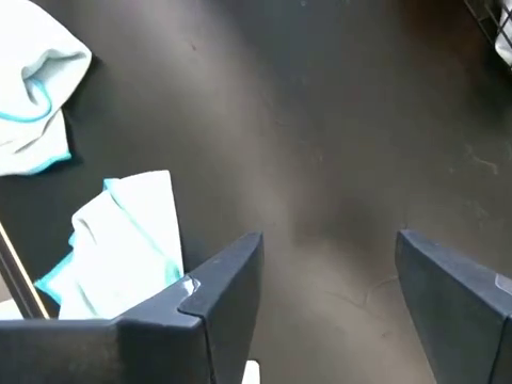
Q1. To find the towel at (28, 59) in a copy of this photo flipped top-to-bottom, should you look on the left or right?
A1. Left

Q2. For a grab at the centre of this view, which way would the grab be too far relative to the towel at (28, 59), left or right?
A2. Right

